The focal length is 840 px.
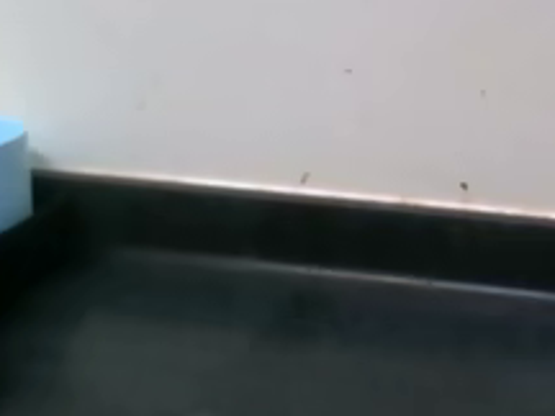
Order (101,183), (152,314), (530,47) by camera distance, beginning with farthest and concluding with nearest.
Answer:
1. (101,183)
2. (152,314)
3. (530,47)

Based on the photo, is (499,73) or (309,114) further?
(309,114)

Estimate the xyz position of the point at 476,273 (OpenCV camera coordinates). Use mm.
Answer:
(118, 38, 492)

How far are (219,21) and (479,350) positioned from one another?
0.784ft

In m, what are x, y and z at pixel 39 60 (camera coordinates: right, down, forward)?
(-0.136, -0.087, 0.568)

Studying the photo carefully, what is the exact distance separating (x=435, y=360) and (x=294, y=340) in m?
0.08

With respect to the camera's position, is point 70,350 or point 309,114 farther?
point 309,114

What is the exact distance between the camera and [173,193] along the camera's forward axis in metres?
0.55

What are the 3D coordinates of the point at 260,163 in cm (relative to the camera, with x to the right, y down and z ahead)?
(-0.7, -2.7, 53.9)

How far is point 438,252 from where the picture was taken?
498mm

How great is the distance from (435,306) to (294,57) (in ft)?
0.54

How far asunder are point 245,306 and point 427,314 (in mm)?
105

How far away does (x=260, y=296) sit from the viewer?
1.658 feet

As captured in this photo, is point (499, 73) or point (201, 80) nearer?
point (499, 73)

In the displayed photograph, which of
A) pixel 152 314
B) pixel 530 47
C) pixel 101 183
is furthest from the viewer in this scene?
pixel 101 183

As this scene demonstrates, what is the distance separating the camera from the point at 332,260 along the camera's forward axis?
526 mm

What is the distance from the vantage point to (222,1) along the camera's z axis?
1.669 feet

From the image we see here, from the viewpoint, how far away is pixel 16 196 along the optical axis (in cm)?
53.8

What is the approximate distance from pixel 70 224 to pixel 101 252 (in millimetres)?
26

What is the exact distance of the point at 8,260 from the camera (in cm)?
51.6

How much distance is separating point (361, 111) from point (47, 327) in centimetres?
20.9

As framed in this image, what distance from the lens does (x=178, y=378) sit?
1.427 ft

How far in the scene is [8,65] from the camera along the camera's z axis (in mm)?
578
